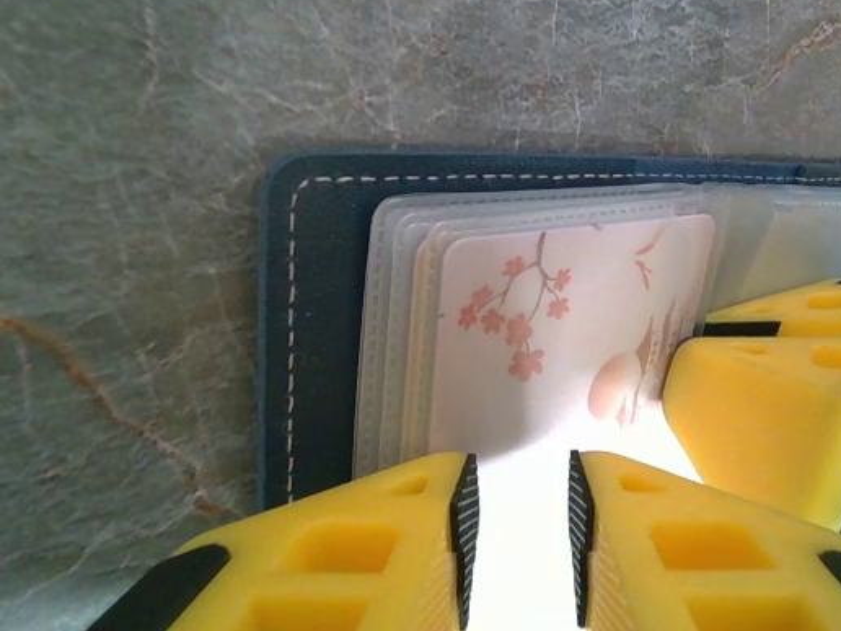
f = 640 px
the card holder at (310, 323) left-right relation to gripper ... left
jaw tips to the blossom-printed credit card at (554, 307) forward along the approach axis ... 0.4 in
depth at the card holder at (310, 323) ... 3.2 in
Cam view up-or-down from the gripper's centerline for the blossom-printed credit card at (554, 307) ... up
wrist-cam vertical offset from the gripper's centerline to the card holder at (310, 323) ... 1.1 in up
